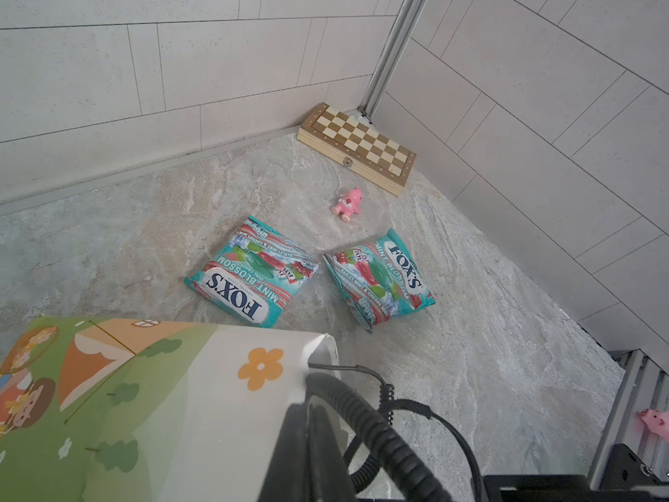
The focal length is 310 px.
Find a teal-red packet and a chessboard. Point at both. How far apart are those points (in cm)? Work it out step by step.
Teal-red packet: pixel (376, 273), depth ≈ 48.3 cm
Chessboard: pixel (348, 140), depth ≈ 66.1 cm
Difference across the image ≈ 24.5 cm
Depth difference = 66.1 − 48.3 = 17.8 cm
Distance = √(difference across the image² + depth difference²) = √(24.5² + 17.8²) = 30.3 cm
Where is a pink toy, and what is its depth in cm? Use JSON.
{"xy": [663, 425], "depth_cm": 47.8}
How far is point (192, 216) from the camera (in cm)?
49.2
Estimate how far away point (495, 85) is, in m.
0.608
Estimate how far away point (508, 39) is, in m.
0.567
